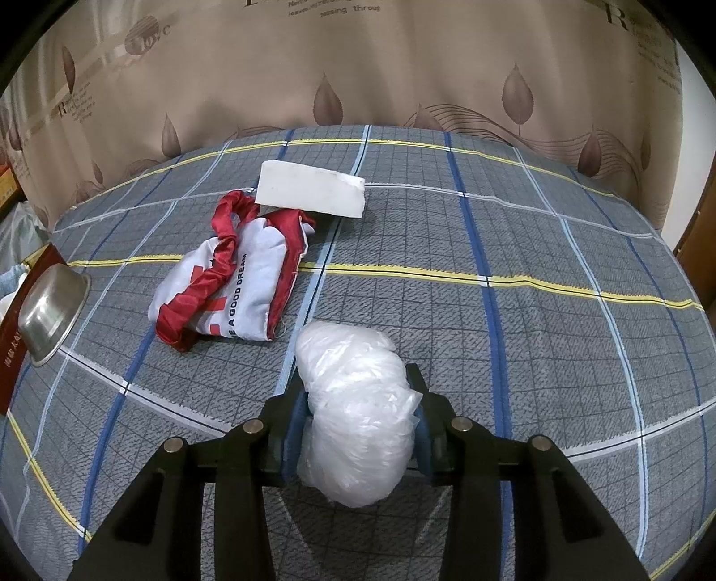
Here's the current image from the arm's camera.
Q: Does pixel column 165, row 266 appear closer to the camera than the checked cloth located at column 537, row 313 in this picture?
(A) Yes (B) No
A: (B) No
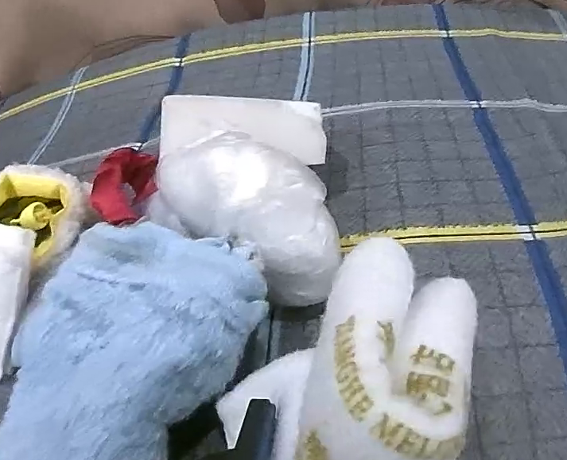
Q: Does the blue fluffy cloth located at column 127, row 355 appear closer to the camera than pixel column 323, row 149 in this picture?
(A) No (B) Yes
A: (B) Yes
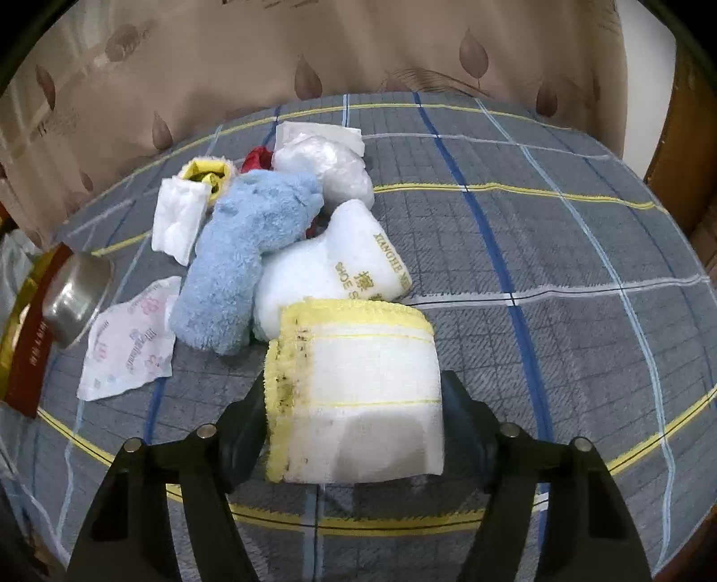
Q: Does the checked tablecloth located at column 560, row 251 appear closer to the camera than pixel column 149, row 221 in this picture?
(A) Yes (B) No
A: (A) Yes
